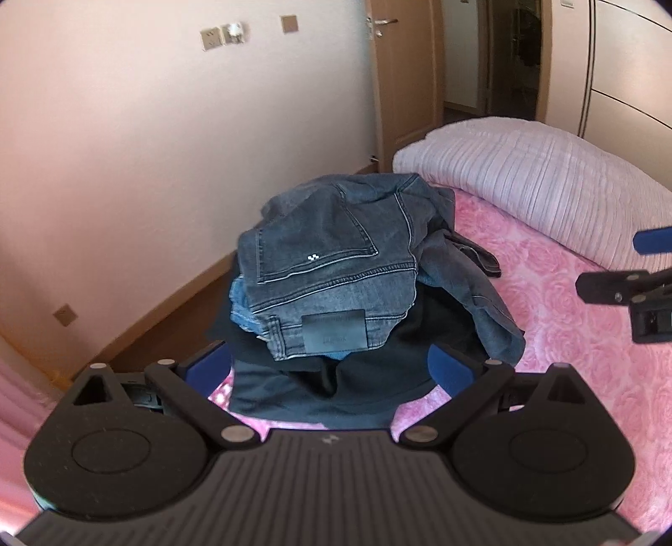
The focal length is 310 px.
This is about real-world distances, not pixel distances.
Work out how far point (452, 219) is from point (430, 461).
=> 0.486 m.
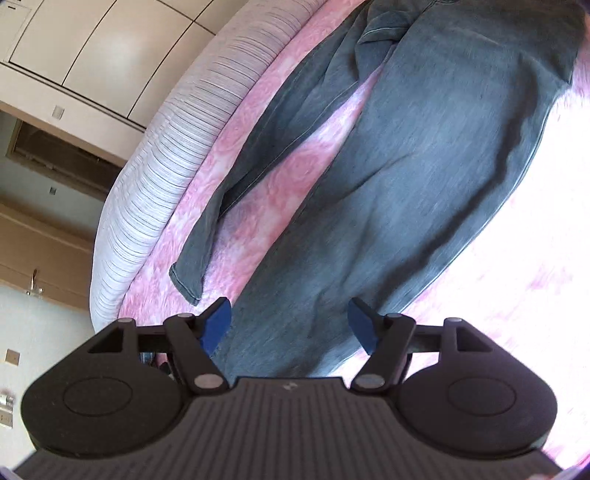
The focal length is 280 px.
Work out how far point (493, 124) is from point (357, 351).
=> 0.236 m.
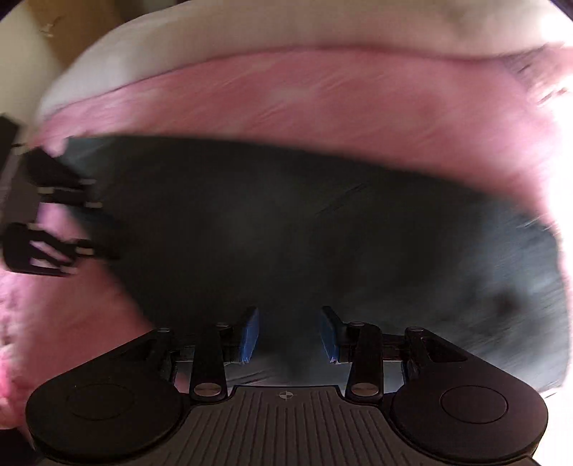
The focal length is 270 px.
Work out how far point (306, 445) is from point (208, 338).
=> 0.055 m.
